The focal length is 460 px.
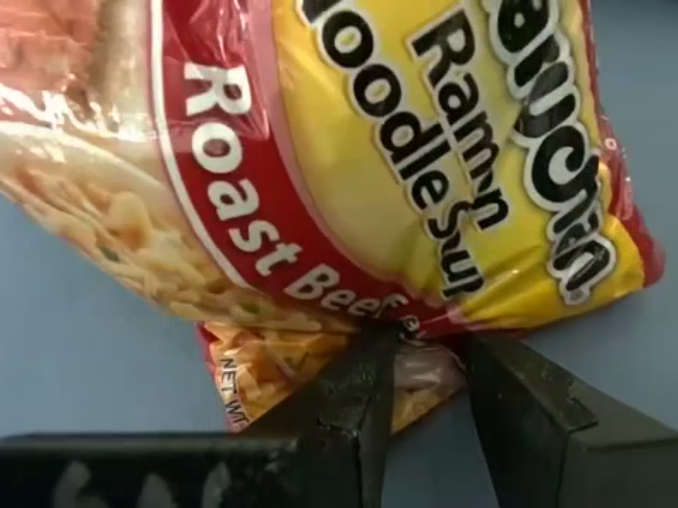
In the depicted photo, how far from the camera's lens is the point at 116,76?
2.56 inches

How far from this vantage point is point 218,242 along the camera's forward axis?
0.07 m

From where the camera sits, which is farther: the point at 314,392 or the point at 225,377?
the point at 225,377

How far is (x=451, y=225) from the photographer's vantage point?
7.6 centimetres

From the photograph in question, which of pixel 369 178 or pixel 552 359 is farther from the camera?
pixel 552 359

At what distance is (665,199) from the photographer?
0.11 m

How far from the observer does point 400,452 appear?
3.69 inches

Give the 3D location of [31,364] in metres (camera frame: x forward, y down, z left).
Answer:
(0.108, 0.025, 0.067)

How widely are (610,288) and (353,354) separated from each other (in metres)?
0.05

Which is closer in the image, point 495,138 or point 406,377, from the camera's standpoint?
point 495,138

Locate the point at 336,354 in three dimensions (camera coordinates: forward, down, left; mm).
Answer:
(91, 20, 0)

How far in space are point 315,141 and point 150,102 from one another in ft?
0.07

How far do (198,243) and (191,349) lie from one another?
42 millimetres

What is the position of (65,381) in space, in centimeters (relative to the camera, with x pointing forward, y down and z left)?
(10.5, 2.8, 5.9)

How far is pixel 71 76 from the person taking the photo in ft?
0.22

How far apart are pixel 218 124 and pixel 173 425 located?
6.6 centimetres

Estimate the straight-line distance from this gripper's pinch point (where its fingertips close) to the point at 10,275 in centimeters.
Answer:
10.1

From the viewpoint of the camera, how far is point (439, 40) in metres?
0.06

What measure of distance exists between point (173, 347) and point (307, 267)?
0.05m

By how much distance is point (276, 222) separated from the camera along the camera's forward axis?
70 mm

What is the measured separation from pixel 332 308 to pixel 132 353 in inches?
2.01

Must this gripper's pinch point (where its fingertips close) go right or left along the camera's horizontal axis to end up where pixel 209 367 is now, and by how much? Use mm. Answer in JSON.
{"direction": "left", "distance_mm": 47}

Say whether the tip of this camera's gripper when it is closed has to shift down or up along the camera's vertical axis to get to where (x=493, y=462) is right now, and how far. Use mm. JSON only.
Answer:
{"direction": "down", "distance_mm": 19}

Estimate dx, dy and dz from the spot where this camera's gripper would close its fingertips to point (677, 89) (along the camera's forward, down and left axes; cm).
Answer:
(1.1, -6.7, -7.3)

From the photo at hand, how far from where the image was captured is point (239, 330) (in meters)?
0.09
